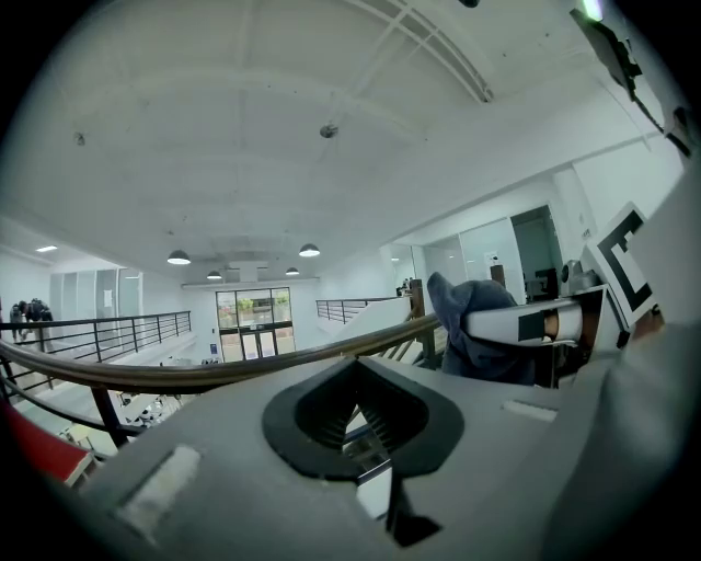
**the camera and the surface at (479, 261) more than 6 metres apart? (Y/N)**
N

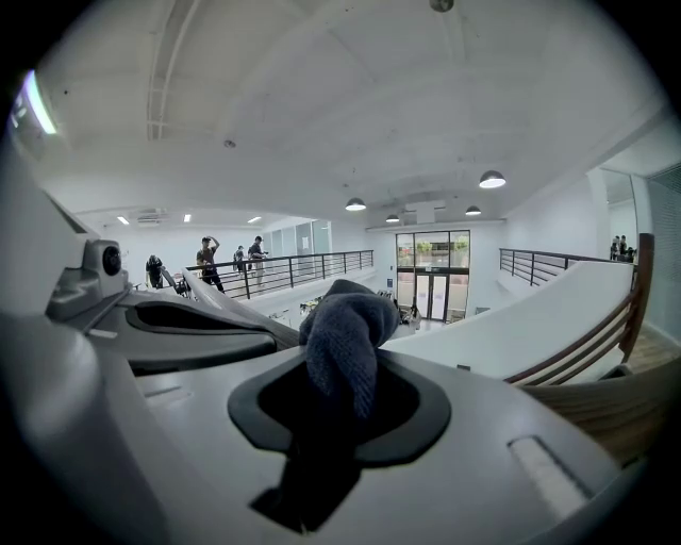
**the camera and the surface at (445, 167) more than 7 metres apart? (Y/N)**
N

